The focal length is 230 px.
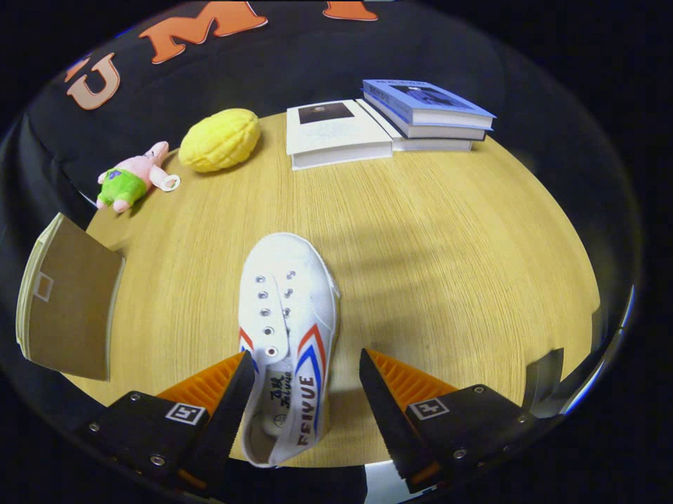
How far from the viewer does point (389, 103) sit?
0.331 metres

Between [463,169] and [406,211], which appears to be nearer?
[406,211]

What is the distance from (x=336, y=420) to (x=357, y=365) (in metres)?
0.068

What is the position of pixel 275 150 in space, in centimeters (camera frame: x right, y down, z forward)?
(-11.2, -22.9, 39.5)

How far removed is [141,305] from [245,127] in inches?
15.28

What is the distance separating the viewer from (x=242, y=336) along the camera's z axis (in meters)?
0.162

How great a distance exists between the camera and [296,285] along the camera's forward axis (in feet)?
0.602

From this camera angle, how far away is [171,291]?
0.253 m

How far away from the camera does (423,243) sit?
0.821 ft

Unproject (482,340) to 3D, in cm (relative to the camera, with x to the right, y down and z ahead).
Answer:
(15.2, 9.8, 18.1)

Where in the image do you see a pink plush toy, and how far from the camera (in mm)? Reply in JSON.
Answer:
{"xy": [133, 178], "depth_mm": 341}

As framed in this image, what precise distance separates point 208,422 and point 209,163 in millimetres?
423

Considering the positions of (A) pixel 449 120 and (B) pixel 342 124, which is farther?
(B) pixel 342 124

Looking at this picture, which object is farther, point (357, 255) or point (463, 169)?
point (463, 169)

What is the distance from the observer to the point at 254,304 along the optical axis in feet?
0.572

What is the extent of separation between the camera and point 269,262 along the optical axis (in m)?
0.197

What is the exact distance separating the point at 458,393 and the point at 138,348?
1.235ft

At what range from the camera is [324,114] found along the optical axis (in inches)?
15.98

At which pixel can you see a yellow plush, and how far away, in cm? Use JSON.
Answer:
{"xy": [219, 140], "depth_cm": 31.4}

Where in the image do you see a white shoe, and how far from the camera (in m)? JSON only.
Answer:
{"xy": [287, 329], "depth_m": 0.164}
